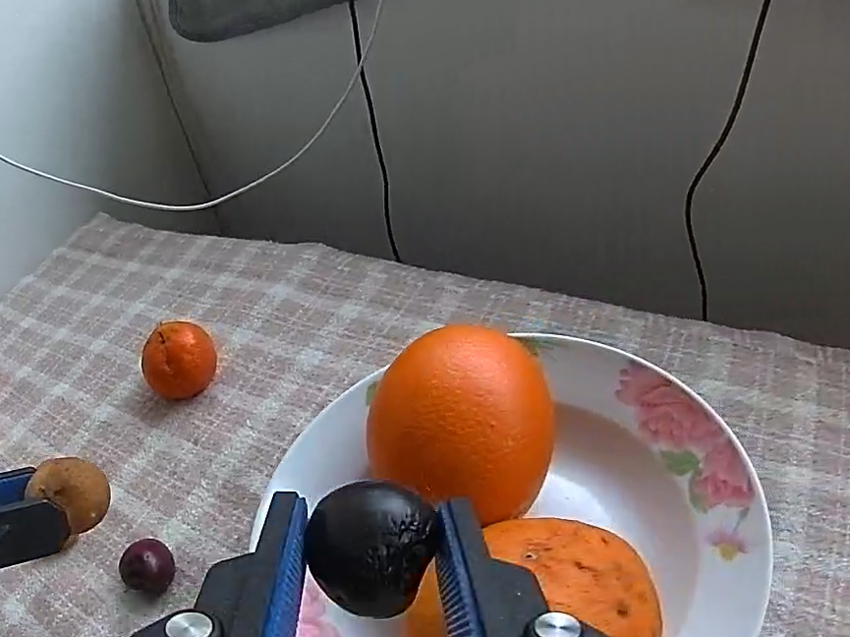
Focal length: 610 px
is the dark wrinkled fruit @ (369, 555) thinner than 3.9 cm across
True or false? True.
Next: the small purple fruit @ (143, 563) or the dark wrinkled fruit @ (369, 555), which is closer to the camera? dark wrinkled fruit
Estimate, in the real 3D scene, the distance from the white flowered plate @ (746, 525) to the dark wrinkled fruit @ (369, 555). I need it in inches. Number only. 5.6
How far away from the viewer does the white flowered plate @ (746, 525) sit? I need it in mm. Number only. 168
